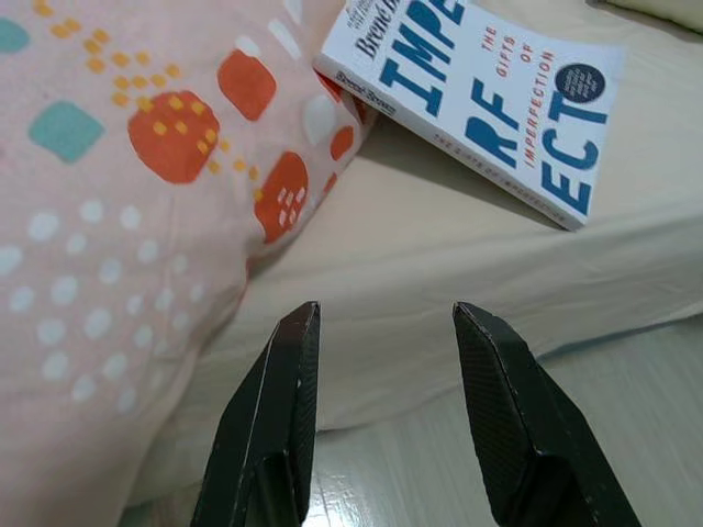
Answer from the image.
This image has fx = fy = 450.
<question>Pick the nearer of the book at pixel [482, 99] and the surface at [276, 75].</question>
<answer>That's the surface at [276, 75].</answer>
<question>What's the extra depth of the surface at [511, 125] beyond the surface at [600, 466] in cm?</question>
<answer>I'd say 23 centimetres.</answer>
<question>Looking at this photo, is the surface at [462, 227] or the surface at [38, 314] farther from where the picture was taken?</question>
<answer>The surface at [462, 227], I'd say.</answer>
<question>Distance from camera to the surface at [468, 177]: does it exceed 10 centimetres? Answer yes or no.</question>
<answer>Yes.</answer>
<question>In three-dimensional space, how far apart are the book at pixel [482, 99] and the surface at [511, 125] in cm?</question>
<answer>Somewhere around 3 centimetres.</answer>
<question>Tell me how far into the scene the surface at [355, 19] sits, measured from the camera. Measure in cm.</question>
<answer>Approximately 26 centimetres.</answer>
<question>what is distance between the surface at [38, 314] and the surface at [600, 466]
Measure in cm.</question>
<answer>It's about 15 centimetres.</answer>
